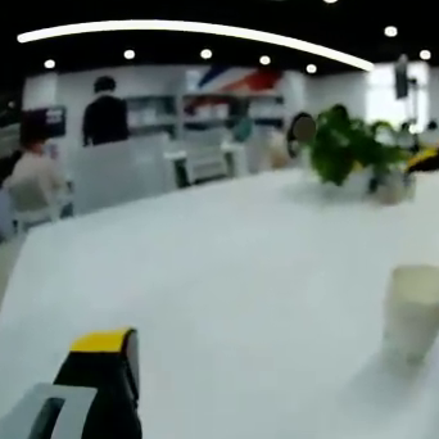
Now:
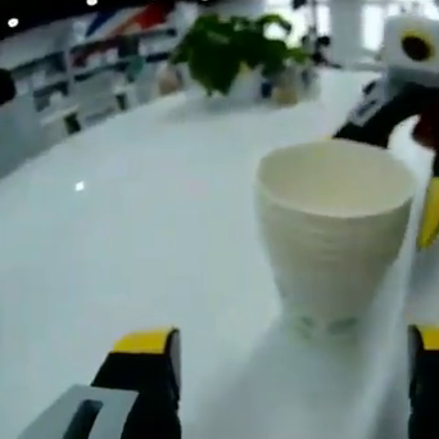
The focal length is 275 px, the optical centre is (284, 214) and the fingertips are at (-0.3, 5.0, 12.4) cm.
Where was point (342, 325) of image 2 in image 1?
[412, 359]
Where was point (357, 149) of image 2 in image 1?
[430, 269]
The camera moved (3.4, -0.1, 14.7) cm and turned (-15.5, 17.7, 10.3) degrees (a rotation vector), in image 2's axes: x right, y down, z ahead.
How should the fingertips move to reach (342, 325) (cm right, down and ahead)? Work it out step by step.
Match in image 1: (412, 359)
Lens distortion: too large to triangulate
Depth ≈ 14.3 cm
Right of the camera ≈ 3.2 cm
Down from the camera ≈ 6.3 cm
From the fingertips = (right, down, depth) − fingertips = (3.2, 6.3, 14.3) − (-0.3, 5.0, 12.4) = (3.5, 1.3, 1.9) cm
Between the fingers? no
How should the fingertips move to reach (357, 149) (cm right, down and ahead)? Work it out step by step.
Match in image 1: (430, 269)
Lens distortion: too large to triangulate
Depth ≈ 13.4 cm
Right of the camera ≈ 3.7 cm
Down from the camera ≈ -3.3 cm
From the fingertips = (right, down, depth) − fingertips = (3.7, -3.3, 13.4) − (-0.3, 5.0, 12.4) = (4.0, -8.3, 1.0) cm
Between the fingers? no
